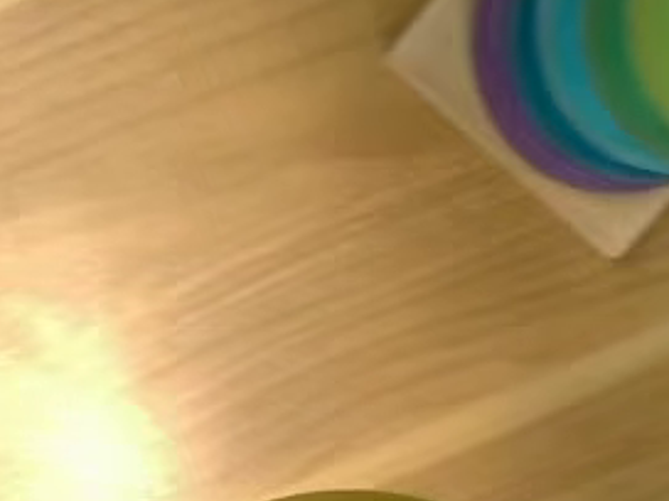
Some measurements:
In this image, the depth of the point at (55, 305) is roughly 28 centimetres.
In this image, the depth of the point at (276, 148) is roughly 27 centimetres.
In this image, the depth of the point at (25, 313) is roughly 28 centimetres.
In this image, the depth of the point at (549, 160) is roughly 24 centimetres.
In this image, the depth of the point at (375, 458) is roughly 29 centimetres.
